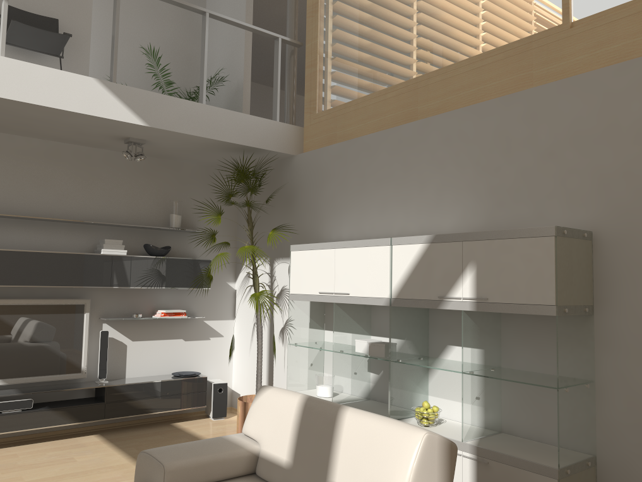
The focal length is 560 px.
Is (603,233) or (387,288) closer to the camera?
(603,233)

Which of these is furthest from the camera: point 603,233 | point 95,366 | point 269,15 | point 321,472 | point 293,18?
point 269,15

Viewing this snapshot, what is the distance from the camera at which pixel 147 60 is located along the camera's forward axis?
6.97 meters

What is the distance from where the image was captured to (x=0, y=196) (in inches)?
194

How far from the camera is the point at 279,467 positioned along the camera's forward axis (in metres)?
2.73

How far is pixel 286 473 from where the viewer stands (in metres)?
2.68

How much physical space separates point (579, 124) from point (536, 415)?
1.77 metres

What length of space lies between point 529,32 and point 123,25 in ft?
16.5

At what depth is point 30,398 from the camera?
4.76 metres

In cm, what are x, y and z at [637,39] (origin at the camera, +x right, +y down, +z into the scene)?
(180, -115, 318)

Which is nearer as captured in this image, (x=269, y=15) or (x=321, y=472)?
(x=321, y=472)

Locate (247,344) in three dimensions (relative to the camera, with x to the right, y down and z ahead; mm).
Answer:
(-800, 1121, 6065)

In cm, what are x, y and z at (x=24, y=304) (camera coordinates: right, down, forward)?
(-260, 56, 492)

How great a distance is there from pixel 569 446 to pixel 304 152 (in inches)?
144

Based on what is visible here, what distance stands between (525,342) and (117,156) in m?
4.17

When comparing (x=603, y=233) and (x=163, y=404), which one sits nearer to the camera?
(x=603, y=233)

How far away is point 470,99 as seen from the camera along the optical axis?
407 cm

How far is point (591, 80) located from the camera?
3.28 m

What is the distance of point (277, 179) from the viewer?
5.81 metres

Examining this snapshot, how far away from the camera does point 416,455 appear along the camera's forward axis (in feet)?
7.26

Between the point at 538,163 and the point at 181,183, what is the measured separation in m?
3.79

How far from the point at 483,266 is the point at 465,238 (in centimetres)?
21

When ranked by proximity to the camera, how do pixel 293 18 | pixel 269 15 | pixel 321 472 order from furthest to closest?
pixel 269 15
pixel 293 18
pixel 321 472
